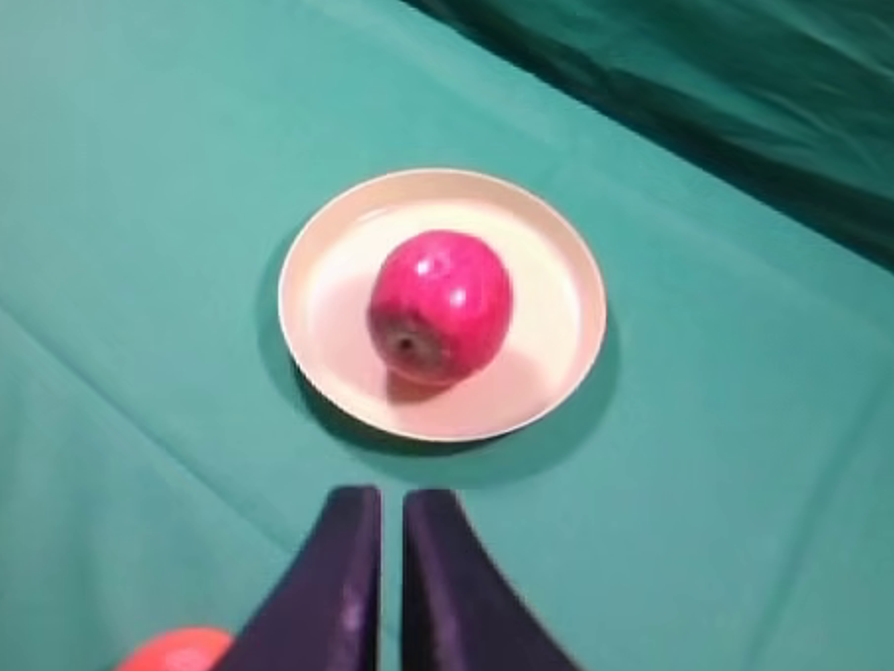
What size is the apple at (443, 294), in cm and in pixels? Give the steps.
Physical size ~ 8.1 cm
Edges: (423, 384), (457, 232)
Apparent size = sqrt((457 - 423)**2 + (384 - 232)**2) = 156 px
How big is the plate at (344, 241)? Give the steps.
Physical size ~ 18.2 cm
Edges: (279, 304), (604, 304)
Apparent size = 604 - 279 = 325 px
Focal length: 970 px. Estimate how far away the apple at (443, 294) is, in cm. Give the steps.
Distance = focal length * physical size / apparent size = 970 * 8.1 / 156 = 50.4 cm
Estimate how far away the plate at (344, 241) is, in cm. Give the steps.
Distance = focal length * physical size / apparent size = 970 * 18.2 / 325 = 54.3 cm
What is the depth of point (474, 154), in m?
0.63
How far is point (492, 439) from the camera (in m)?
0.52
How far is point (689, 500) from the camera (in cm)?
50.0
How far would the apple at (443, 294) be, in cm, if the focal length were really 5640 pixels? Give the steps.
Distance = focal length * physical size / apparent size = 5640 * 8.1 / 156 = 292.8 cm
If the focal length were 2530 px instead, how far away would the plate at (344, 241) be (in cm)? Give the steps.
Distance = focal length * physical size / apparent size = 2530 * 18.2 / 325 = 141.7 cm
